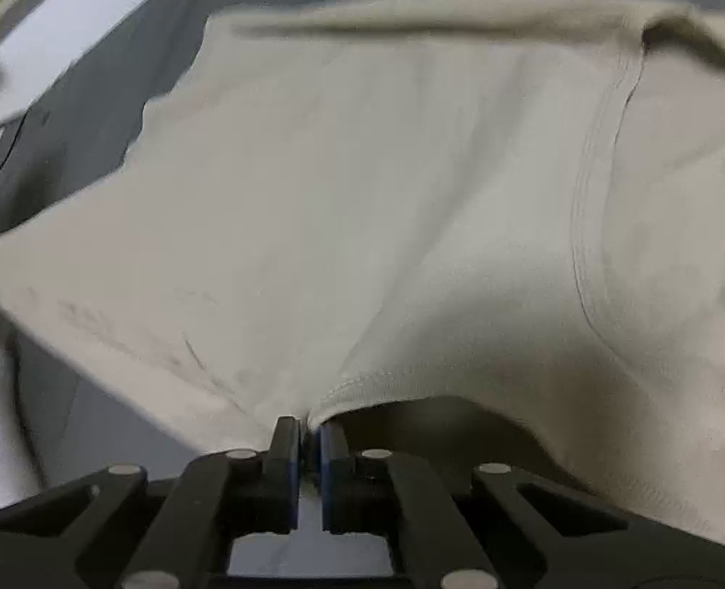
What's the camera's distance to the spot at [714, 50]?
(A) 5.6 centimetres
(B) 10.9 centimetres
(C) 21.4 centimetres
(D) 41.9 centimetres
(C) 21.4 centimetres
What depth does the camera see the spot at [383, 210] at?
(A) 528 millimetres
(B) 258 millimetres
(B) 258 millimetres
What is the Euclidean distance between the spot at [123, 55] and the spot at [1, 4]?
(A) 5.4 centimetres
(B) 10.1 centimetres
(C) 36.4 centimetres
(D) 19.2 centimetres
(D) 19.2 centimetres
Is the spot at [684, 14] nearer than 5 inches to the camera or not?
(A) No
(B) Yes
(A) No
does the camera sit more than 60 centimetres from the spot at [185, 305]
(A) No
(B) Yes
(A) No
